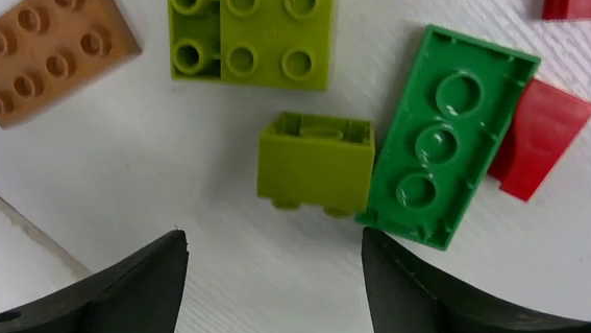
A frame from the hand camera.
> How far does the lime brick seen at (315, 159) sit from the gripper fingertips? (Unit: cm) Roughly is fine. Reply in plain English.
I'd put it at 5cm.
> How far does the green brick seen at (466, 86) sit from the gripper fingertips? (Unit: cm) Roughly is fine. Reply in plain English.
I'd put it at 8cm.
